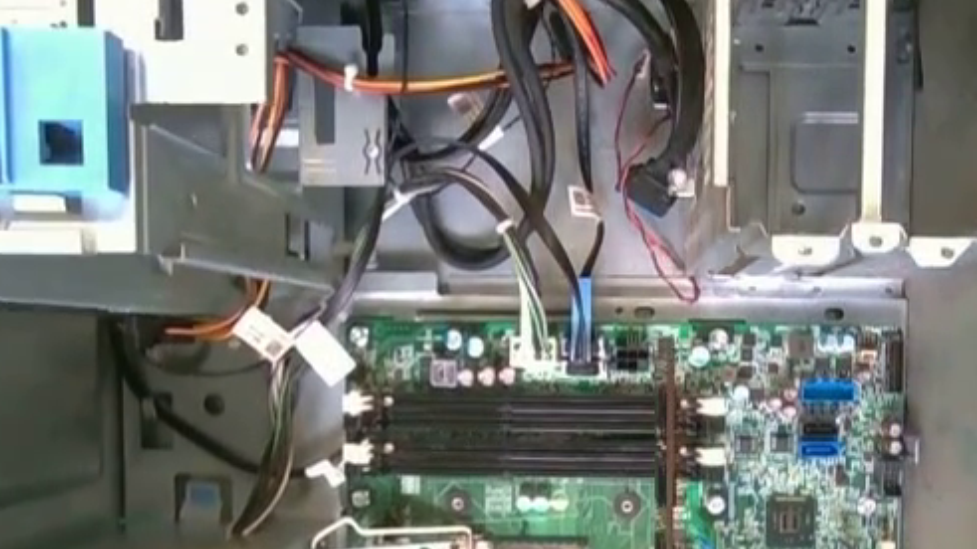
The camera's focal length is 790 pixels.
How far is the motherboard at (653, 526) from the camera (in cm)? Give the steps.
Real span: about 23.8 cm
Endpoints: (361, 526), (902, 526)
Span in pixels = 902 - 361 = 541 px
Depth = focal length * real span / span in pixels = 790 * 23.8 / 541 = 34.8 cm
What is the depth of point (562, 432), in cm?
34.1
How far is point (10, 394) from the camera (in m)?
0.304
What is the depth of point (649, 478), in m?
0.345
